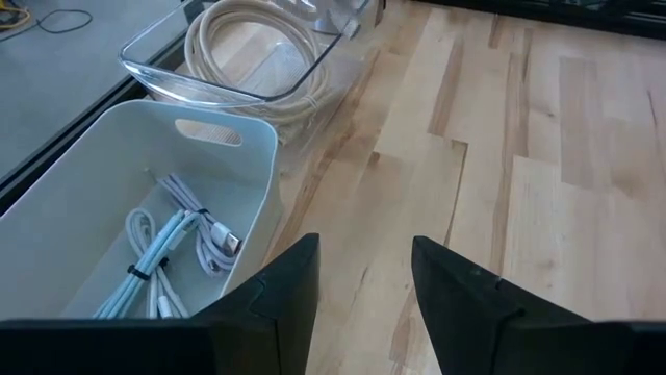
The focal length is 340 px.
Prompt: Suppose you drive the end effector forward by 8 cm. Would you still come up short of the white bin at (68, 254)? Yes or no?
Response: Yes

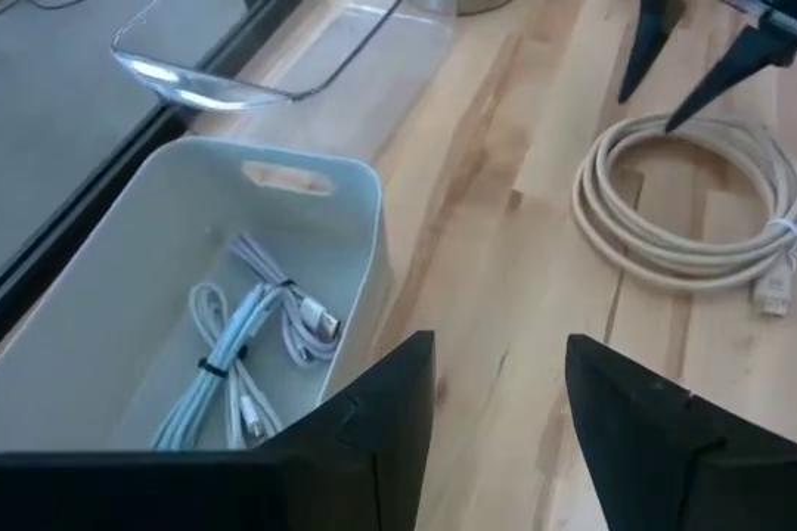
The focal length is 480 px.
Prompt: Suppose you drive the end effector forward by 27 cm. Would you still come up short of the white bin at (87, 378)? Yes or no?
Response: No

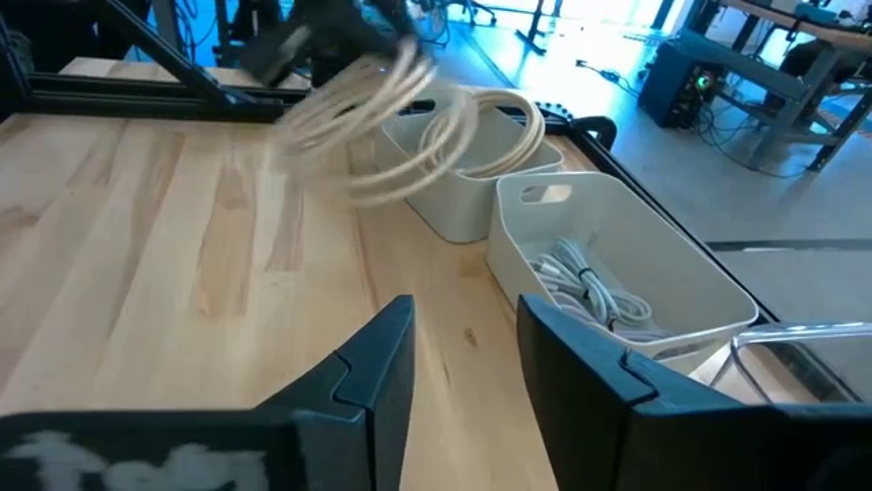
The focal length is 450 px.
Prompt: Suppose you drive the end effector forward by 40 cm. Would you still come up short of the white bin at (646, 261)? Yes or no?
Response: No

